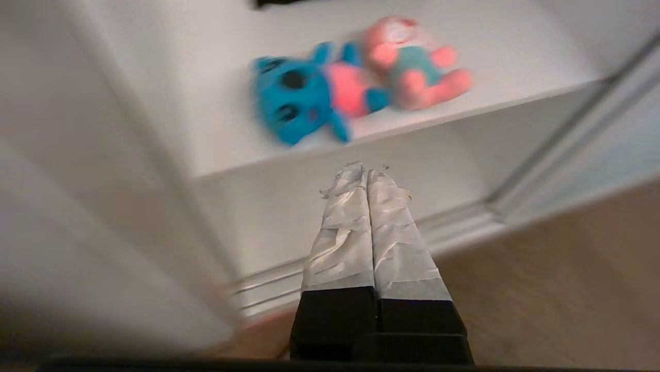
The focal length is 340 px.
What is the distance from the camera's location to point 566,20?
64.1cm

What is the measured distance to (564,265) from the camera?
976 millimetres

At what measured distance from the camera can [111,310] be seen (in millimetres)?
377

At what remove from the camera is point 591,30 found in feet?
1.98

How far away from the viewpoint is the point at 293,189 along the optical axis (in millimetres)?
946

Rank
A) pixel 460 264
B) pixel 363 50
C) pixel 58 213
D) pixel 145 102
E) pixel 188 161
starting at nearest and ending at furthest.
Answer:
pixel 58 213, pixel 145 102, pixel 188 161, pixel 363 50, pixel 460 264

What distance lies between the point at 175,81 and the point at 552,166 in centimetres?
77.0

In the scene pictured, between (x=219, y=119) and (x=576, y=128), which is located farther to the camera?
(x=576, y=128)

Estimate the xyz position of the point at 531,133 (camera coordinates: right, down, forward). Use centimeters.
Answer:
(48.0, -13.4, 78.9)

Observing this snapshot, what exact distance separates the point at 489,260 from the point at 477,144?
34.0cm

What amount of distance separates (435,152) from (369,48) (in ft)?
2.09

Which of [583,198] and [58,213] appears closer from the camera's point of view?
[58,213]

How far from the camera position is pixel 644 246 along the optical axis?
1037 millimetres

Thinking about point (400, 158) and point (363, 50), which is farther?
point (400, 158)

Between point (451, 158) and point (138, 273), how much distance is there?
3.053ft

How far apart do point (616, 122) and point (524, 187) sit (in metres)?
0.27

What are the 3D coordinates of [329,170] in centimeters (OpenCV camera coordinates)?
(0.1, -5.7, 97.7)

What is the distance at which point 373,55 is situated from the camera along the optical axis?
478mm

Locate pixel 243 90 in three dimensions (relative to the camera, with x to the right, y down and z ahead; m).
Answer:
(-0.132, -0.153, 0.516)

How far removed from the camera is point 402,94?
0.47 m

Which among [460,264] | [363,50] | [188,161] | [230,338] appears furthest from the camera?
[460,264]

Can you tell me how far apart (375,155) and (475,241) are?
15.10 inches

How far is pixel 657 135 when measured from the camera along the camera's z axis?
788 millimetres
